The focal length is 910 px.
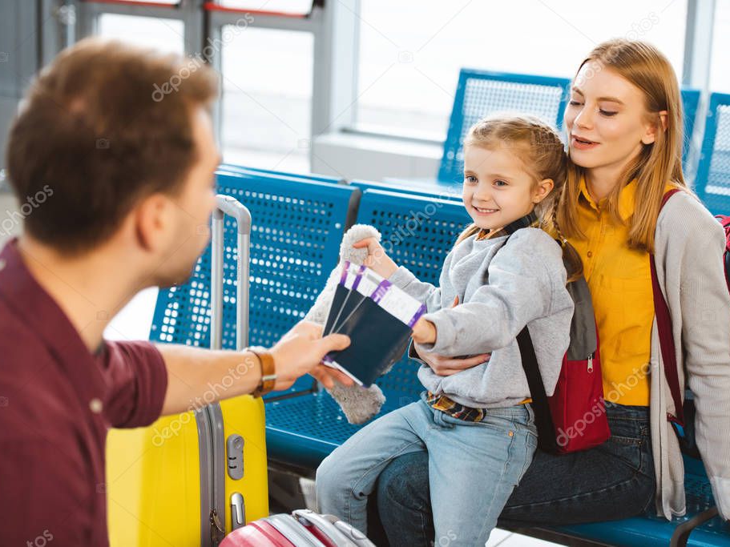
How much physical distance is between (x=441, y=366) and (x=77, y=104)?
113 cm

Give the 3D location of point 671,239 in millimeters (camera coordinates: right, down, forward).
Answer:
(663, -74, 1969)

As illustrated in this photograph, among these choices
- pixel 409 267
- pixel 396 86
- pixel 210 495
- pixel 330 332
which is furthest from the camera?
pixel 396 86

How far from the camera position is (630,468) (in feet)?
6.66

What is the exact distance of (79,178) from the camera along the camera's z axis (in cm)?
115

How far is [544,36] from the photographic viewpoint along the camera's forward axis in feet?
20.0

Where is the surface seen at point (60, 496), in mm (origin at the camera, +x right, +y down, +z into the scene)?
(-380, 279, 1136)

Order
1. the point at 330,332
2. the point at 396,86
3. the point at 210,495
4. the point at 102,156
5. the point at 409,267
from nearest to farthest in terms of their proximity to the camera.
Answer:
the point at 102,156, the point at 330,332, the point at 210,495, the point at 409,267, the point at 396,86

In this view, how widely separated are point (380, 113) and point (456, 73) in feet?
2.50

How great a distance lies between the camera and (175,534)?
2.06 m

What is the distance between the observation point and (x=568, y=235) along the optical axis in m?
2.10

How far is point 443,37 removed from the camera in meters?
6.38

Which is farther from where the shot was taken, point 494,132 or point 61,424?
point 494,132

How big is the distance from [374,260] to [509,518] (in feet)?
2.26

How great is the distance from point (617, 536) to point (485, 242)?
72 cm

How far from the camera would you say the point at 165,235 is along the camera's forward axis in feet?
4.03

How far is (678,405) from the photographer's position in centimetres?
207

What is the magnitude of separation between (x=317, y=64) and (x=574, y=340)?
5279mm

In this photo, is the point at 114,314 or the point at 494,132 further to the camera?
the point at 494,132

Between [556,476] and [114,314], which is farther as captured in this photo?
[556,476]

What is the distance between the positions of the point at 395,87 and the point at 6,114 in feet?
11.4

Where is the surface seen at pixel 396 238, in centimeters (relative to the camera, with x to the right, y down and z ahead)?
(9, -10, 261)

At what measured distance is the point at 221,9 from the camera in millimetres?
7263
